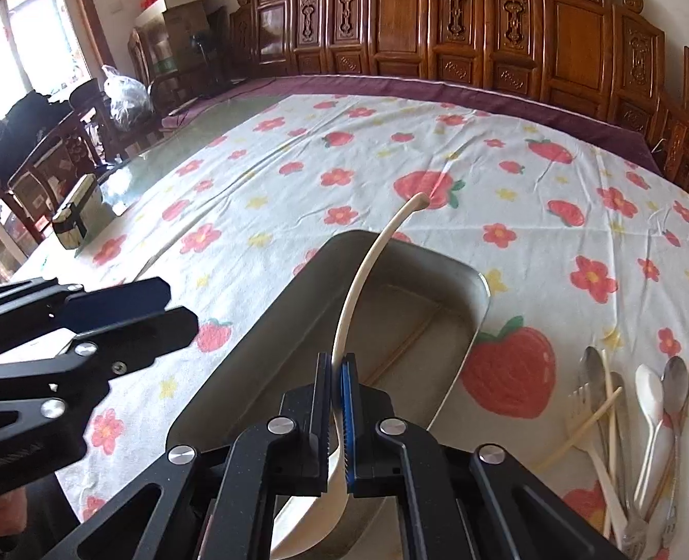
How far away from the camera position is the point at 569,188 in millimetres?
324

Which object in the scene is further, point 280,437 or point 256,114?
point 256,114

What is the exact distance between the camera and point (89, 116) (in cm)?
111.8

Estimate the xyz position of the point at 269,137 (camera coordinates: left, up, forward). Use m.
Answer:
(0.131, 0.253, 0.515)

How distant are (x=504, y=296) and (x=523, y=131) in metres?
0.37

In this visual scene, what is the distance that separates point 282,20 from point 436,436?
176.2 centimetres

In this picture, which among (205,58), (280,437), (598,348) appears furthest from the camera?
(205,58)

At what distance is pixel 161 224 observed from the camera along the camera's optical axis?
392 millimetres

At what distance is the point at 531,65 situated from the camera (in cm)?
77.3

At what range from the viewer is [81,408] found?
64mm

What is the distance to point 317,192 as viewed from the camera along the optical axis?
37.3 centimetres

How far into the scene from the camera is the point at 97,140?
3.763 ft

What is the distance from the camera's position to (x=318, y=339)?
0.24 m

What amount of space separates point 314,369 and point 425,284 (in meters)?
0.10

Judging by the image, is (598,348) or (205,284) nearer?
(598,348)

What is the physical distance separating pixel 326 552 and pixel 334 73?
156.4 cm

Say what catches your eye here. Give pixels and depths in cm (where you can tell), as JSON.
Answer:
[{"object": "white ladle", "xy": [363, 278]}, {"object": "rectangular metal tray", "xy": [460, 268], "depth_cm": 20.1}, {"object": "strawberry-print tabletop", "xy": [286, 185], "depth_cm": 39.3}]

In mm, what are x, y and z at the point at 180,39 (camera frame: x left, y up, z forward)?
(902, 1354, 1218)
